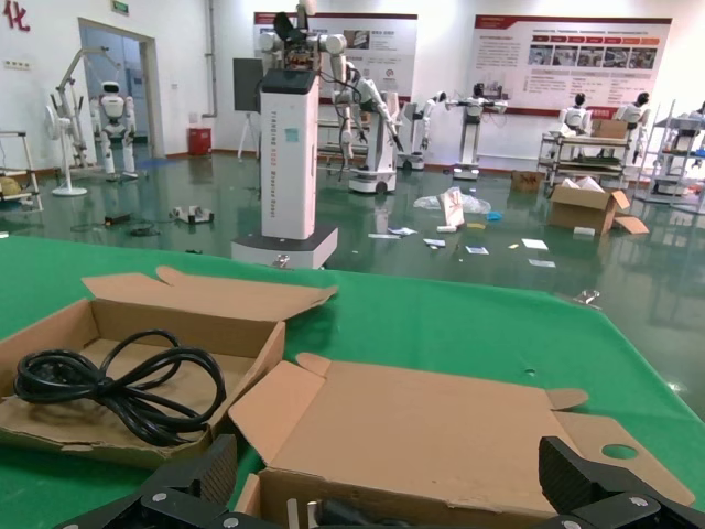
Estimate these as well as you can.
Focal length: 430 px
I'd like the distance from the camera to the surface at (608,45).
6.01 m
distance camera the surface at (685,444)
0.41 m
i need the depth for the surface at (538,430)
0.40 m
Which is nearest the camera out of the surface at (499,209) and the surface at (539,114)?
the surface at (499,209)
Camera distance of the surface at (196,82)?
6.81 m
